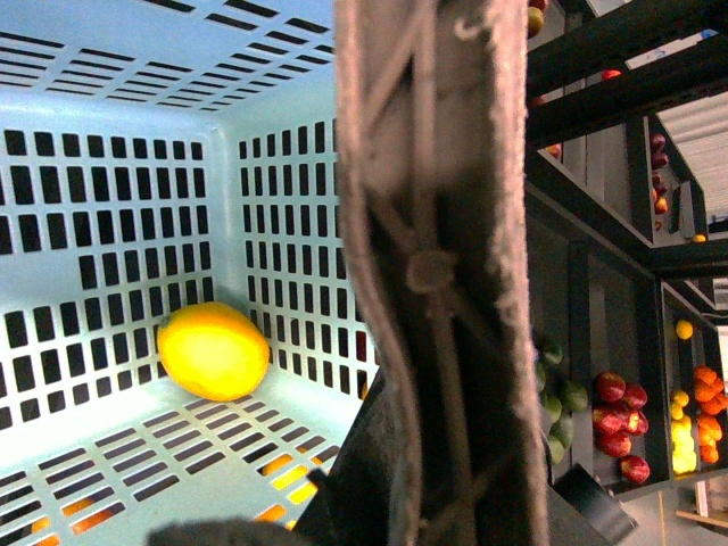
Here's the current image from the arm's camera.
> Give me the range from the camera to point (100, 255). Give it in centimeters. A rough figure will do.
approx. 28 cm
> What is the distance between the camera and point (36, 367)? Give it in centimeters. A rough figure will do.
approx. 27 cm
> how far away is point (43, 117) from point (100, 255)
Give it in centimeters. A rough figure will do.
approx. 8 cm
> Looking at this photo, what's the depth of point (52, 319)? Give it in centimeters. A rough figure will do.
approx. 27 cm
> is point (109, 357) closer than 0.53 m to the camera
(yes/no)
yes
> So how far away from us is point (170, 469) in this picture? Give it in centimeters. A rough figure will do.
approx. 26 cm
